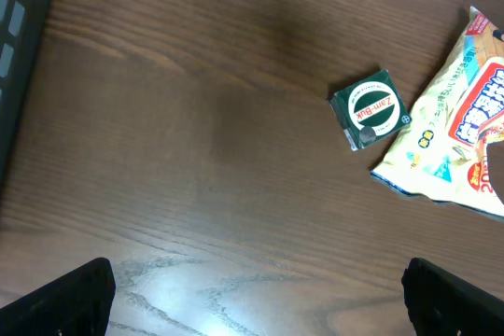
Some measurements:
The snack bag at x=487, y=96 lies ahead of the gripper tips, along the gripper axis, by 22 cm.
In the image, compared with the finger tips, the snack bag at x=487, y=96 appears higher.
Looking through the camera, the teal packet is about 30 cm away.
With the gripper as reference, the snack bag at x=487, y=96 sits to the right.
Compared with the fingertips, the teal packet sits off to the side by 11 cm to the right.
